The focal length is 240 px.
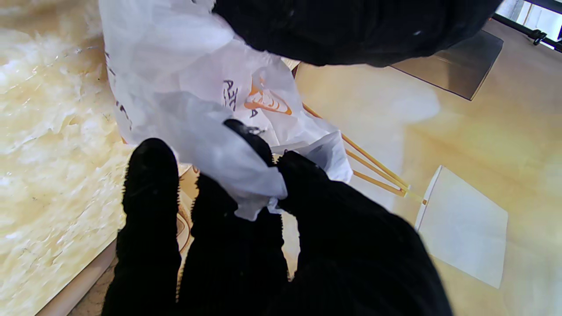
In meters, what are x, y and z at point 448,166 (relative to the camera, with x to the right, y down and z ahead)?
(0.400, 0.021, 0.534)

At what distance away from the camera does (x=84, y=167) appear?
0.29 m

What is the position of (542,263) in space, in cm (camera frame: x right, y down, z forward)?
(53.1, 20.9, 45.5)

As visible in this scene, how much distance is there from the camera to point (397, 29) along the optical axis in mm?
94

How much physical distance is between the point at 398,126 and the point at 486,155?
0.20m

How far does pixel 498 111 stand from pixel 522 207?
23.2cm

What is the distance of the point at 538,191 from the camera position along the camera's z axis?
514 millimetres

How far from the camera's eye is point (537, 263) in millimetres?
456

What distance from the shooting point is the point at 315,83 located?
63.7 centimetres

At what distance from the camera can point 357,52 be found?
102 mm

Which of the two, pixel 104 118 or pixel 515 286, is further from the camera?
pixel 515 286

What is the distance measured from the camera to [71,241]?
345mm

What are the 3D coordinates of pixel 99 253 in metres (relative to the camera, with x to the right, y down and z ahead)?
(-0.301, 0.170, 0.418)

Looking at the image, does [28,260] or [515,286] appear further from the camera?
[515,286]

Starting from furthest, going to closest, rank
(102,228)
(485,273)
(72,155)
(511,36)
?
(511,36)
(485,273)
(102,228)
(72,155)

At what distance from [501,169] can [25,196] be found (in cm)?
83.0

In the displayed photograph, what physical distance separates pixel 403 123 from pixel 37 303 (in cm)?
77.7

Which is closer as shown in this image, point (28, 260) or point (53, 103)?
point (53, 103)

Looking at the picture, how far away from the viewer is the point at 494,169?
0.53 meters

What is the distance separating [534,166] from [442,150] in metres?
0.21

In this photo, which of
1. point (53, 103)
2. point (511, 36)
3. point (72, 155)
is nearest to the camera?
point (53, 103)

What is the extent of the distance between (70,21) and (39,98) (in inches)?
2.89

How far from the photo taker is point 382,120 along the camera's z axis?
1.898 ft
